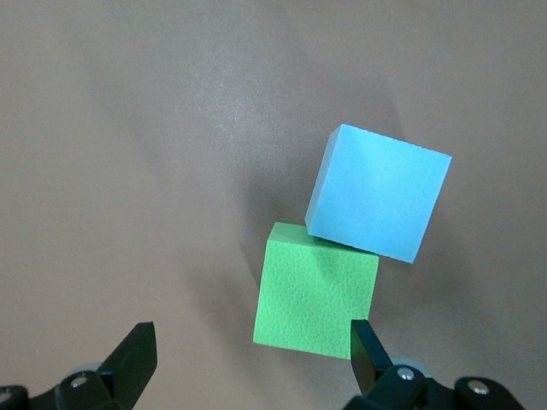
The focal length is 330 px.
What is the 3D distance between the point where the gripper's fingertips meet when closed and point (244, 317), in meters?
0.085

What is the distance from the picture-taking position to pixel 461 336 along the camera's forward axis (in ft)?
0.774

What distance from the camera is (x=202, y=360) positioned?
250 mm

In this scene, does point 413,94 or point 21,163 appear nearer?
point 413,94

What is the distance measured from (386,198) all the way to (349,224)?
0.078 ft

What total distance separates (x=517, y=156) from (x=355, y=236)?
13.8 cm

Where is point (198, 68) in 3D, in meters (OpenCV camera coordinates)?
(-0.053, -0.095, 0.227)

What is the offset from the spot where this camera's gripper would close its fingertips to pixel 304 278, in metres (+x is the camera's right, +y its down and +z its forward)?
(0.026, -0.021, 0.015)

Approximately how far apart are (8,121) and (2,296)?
5.28 inches

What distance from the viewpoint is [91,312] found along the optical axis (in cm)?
25.1

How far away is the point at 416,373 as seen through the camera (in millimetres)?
103

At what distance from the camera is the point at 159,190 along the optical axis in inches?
9.36

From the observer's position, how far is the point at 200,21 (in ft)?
0.735

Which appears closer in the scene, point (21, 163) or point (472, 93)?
point (472, 93)

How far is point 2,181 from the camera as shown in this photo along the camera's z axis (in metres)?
0.244

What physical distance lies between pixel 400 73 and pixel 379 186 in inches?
3.76

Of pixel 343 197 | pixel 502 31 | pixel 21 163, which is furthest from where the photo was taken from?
pixel 21 163

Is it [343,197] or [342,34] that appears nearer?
[343,197]

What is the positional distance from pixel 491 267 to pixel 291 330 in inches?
6.00

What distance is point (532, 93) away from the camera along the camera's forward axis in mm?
216

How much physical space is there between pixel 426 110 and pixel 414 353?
17.3cm

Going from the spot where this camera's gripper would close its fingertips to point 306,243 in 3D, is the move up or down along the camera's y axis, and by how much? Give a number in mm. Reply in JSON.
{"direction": "up", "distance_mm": 39}

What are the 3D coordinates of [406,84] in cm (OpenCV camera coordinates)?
(8.8, -8.1, 22.0)

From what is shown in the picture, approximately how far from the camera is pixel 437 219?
22.8 cm

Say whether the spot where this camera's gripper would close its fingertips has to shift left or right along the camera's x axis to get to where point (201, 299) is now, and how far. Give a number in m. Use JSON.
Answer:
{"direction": "left", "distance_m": 0.044}

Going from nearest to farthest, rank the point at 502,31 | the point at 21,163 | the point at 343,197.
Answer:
the point at 343,197 → the point at 502,31 → the point at 21,163

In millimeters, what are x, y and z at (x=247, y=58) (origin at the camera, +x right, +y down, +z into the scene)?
(-19, -101, 225)
